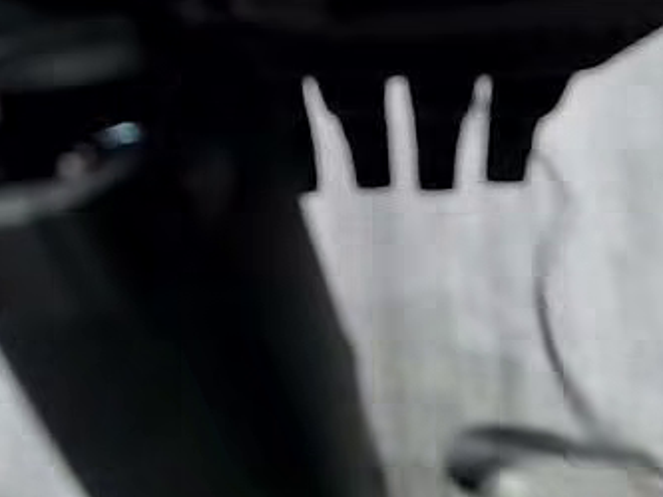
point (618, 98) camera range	556 mm.
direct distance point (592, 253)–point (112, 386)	567 mm.
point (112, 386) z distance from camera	51 mm.
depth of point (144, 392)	52 mm.
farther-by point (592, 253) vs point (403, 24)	488 mm.
